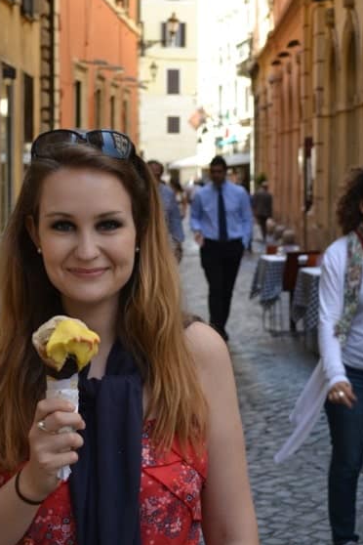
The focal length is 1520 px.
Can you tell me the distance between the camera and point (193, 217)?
48.3ft

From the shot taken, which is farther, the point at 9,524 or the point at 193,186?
the point at 193,186

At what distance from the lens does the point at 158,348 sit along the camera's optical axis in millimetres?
2597

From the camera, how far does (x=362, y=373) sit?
634 centimetres

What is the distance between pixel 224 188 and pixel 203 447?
12297 millimetres

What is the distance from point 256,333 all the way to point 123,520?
43.7 feet

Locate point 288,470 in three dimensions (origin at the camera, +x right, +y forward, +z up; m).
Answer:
(0.59, 8.53, -1.10)

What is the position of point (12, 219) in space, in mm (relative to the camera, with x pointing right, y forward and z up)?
(-298, 2681, 94)

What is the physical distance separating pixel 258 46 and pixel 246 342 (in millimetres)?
33491

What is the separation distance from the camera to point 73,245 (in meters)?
2.53

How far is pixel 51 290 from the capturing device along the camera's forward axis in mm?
2696

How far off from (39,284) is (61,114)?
2757 cm

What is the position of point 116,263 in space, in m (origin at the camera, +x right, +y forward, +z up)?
(-0.11, 2.56, 0.02)

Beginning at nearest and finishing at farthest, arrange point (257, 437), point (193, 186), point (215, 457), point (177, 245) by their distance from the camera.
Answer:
point (215, 457)
point (257, 437)
point (177, 245)
point (193, 186)

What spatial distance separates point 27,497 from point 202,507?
44 centimetres

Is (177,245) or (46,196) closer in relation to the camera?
(46,196)

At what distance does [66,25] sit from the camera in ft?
98.0

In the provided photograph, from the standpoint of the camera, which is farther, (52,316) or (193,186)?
(193,186)

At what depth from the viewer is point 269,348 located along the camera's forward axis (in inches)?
569

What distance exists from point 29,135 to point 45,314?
22.3 meters

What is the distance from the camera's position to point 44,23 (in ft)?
87.6

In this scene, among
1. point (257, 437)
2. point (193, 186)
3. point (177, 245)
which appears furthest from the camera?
point (193, 186)

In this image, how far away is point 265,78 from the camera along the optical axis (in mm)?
44540
